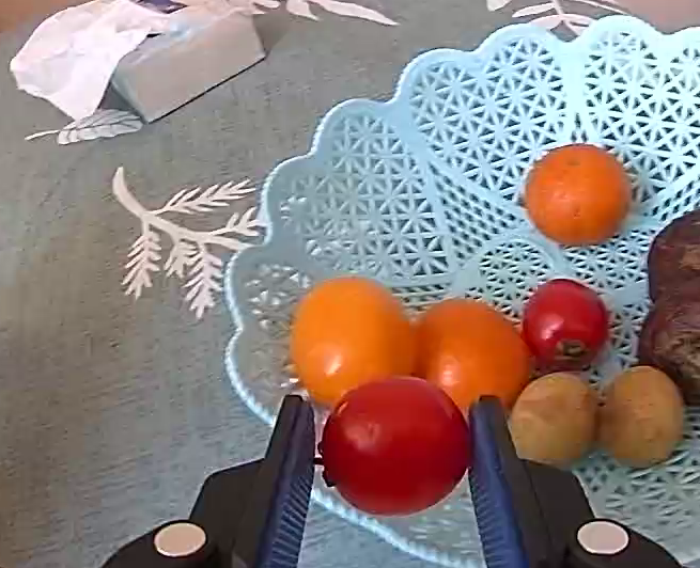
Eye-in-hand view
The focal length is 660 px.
Input: Tell me the distance from the viewpoint to point 510,210. [cm] Digits only.
Output: 25.9
Input: Tell me the distance from the viewpoint to point 107,285. [cm] Digits only.
Output: 30.1
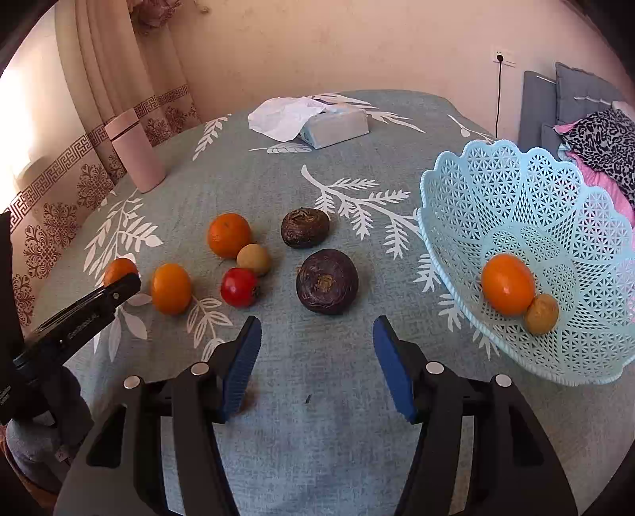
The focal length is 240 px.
Input: Tell me the distance from the viewpoint to point 430,216. [cm] Digits only.
Output: 14.2
Input: Tell me the distance from the viewpoint to point 399,431. [cm] Digits only.
Output: 10.1
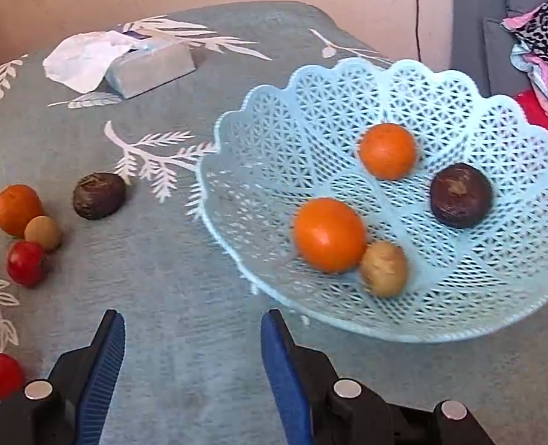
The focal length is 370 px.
Input: Tell me the distance from the viewpoint to point 153,105. [cm] Digits only.
Output: 33.5
Input: Tell me the distance from the viewpoint to point 404,121. [cm] Digits only.
Output: 25.7
